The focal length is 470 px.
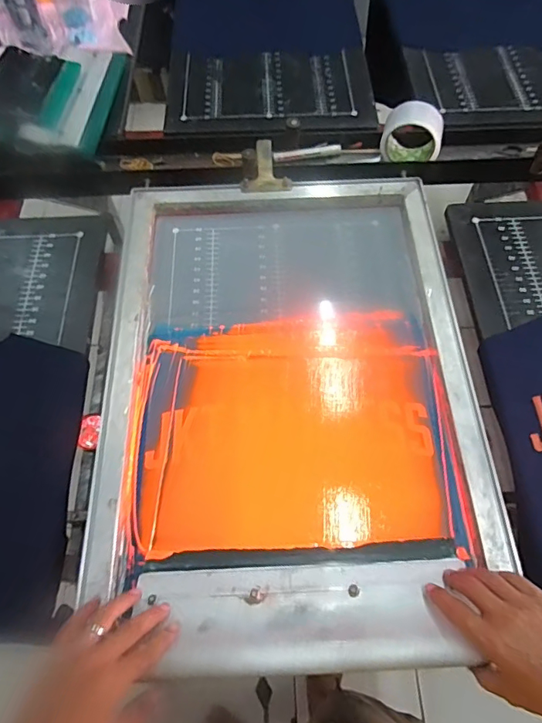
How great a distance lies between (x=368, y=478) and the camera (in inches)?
22.67

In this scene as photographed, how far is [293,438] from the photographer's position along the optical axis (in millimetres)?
599

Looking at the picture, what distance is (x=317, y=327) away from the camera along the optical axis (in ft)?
2.19

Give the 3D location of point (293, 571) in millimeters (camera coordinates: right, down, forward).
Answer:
(24, 224, 501)

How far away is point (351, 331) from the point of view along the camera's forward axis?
2.156 feet

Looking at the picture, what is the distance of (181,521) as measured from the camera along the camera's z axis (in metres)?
0.56

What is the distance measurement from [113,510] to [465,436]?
418 millimetres

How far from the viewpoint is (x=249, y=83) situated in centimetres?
92.0

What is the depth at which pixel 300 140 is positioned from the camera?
0.81 meters

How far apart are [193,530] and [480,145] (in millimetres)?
791

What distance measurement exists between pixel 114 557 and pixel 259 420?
0.23 metres

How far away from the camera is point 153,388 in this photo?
62.9 centimetres

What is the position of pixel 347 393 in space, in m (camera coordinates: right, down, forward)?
(0.101, 0.043, 0.618)

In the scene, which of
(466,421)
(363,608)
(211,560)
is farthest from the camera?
(466,421)

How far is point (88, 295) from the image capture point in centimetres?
70.7

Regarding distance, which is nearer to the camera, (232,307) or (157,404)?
(157,404)

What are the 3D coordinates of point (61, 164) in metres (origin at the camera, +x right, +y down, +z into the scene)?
(-0.340, -0.318, 0.781)

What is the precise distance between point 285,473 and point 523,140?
70.6 cm

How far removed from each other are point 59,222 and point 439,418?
65.2cm

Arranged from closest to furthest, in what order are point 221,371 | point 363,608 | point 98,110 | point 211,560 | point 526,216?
point 363,608 < point 211,560 < point 221,371 < point 526,216 < point 98,110

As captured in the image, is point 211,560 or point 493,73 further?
point 493,73

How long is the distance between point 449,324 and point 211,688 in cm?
107.6

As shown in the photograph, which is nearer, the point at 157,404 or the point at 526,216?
the point at 157,404
